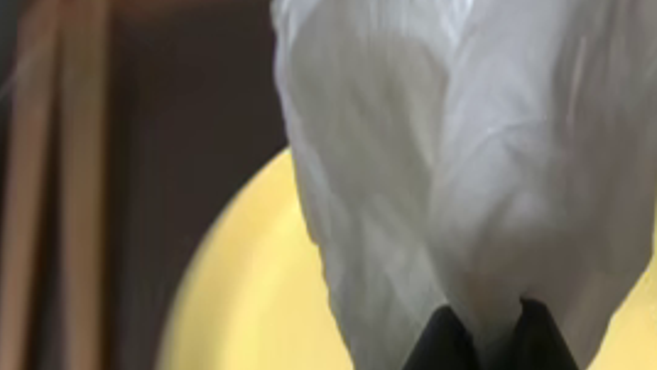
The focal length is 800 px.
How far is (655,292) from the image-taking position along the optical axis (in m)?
0.230

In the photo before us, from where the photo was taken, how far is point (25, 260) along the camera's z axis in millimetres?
360

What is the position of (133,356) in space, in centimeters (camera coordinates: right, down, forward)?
(-7.1, 6.3, 33.0)

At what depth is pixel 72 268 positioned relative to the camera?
351 mm

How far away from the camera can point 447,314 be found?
0.305 ft

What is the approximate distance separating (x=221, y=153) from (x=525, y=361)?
260mm

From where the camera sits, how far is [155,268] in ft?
1.096

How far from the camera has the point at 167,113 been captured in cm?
34.9

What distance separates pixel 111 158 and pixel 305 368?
0.425ft

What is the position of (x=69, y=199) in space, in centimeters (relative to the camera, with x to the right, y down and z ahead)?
(-10.5, 0.5, 36.1)

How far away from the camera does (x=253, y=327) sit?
0.303m

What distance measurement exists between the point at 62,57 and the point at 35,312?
11.2cm

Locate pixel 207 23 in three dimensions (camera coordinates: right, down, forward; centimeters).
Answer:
(-5.1, -7.0, 35.1)

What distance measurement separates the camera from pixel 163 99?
352 mm

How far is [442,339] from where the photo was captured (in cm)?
8.7
